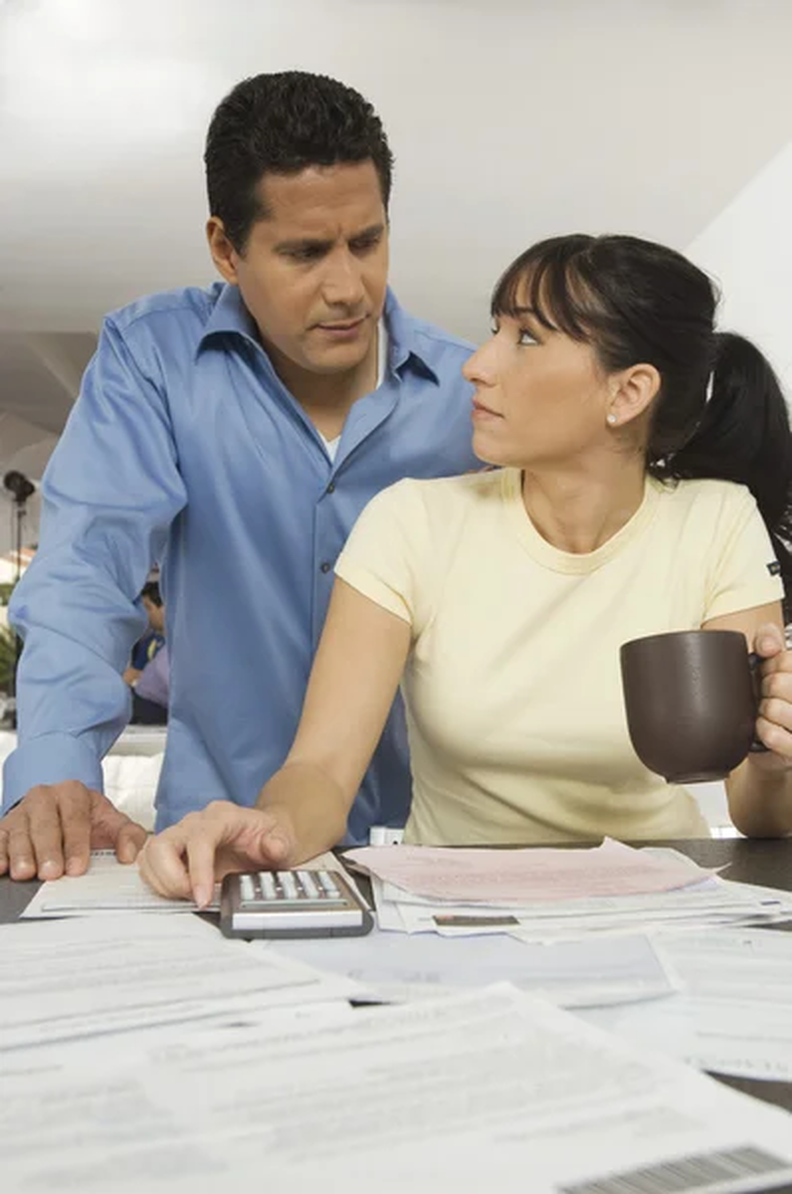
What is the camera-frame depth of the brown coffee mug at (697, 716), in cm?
105.4
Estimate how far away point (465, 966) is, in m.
0.766
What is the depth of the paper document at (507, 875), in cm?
105.3
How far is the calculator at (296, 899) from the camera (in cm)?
85.3
